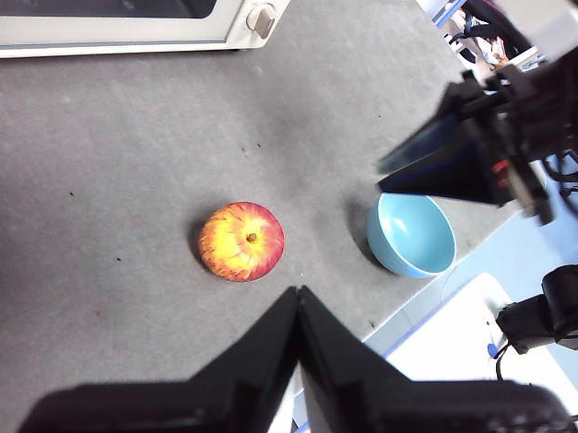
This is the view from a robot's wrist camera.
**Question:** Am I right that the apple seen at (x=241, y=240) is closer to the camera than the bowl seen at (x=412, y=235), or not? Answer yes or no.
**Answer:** Yes

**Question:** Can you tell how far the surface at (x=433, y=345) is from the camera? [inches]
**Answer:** Around 19.6in.

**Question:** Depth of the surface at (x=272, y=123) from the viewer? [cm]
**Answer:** About 53.7cm from the camera.

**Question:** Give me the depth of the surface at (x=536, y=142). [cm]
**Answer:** Maybe 29.4cm.

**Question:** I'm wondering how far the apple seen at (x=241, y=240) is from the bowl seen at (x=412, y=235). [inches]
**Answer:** Looks like 10.9in.

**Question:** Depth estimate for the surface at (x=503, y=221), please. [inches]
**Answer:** That's 27.4in.

